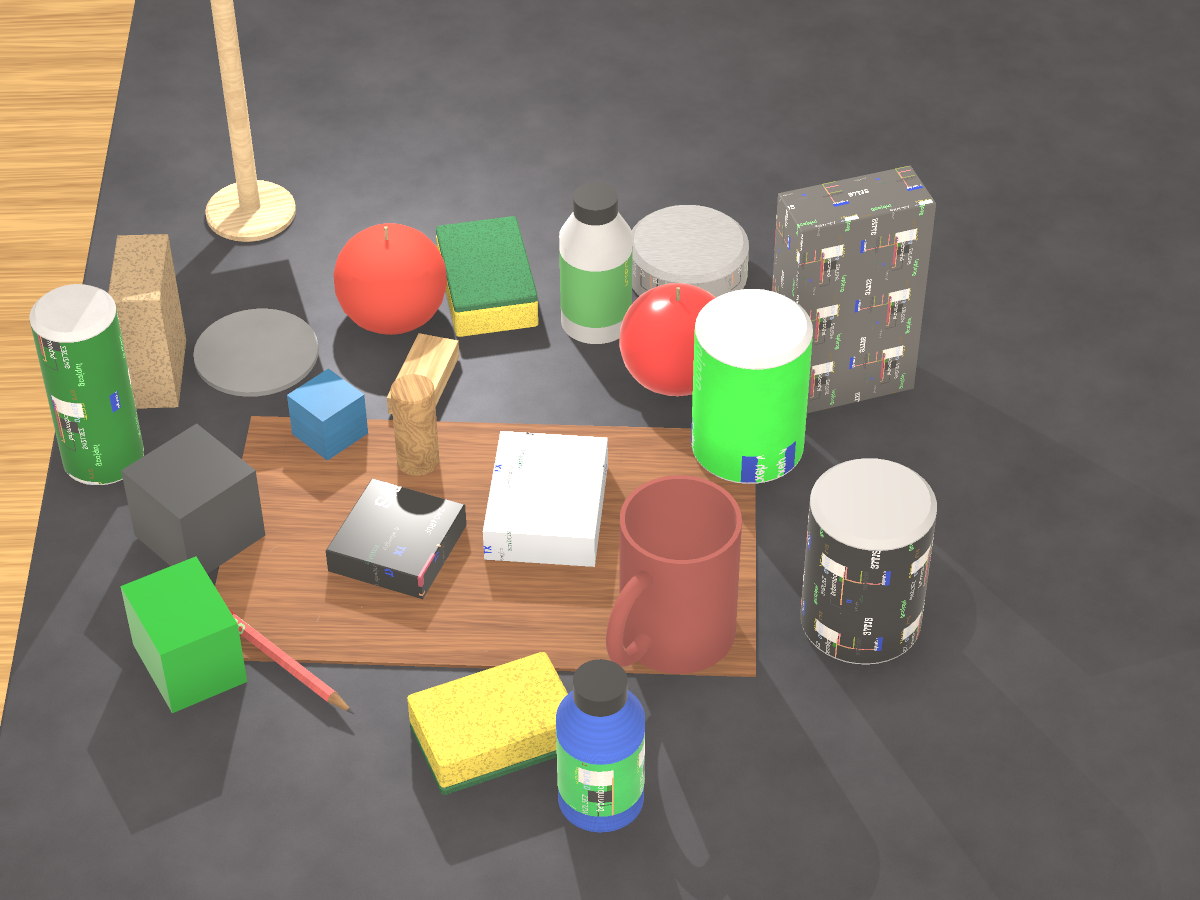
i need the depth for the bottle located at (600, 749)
4.3 ft
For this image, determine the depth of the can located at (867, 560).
4.5 ft
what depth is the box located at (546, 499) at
4.9 ft
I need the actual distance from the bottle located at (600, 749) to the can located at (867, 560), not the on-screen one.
0.6 ft
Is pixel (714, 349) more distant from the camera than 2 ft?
yes
